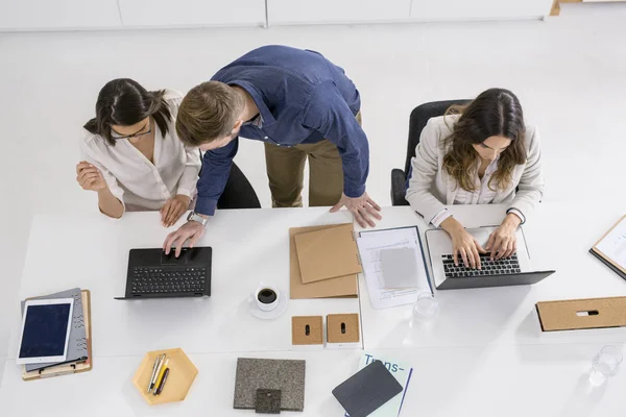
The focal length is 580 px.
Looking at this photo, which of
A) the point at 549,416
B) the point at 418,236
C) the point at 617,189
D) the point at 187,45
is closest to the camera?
the point at 549,416

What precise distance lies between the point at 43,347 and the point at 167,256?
47 centimetres

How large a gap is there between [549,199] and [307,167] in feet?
4.36

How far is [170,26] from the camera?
3770 mm

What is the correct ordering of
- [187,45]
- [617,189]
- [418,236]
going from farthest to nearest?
1. [187,45]
2. [617,189]
3. [418,236]

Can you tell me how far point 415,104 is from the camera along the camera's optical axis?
3482 mm

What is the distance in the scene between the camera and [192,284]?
1.93m

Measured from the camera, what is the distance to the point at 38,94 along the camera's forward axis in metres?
3.52

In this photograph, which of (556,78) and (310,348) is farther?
(556,78)

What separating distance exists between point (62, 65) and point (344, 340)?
2825mm

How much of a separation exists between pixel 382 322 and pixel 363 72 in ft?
6.97

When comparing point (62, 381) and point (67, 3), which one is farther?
point (67, 3)

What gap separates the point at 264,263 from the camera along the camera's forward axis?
79.4 inches

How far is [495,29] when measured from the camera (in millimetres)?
3803

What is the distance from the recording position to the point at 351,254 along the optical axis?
2.01 metres

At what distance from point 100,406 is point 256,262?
2.17 ft

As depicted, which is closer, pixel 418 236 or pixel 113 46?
pixel 418 236

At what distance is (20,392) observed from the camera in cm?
177

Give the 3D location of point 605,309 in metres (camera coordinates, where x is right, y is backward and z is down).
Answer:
(0.94, -1.87, 0.32)

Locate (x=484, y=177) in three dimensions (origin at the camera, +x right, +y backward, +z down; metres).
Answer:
(0.62, -2.09, -0.11)

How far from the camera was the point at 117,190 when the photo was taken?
211cm

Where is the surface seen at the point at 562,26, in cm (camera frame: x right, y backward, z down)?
(165, -382, -120)

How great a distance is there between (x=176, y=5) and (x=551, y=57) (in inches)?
94.1
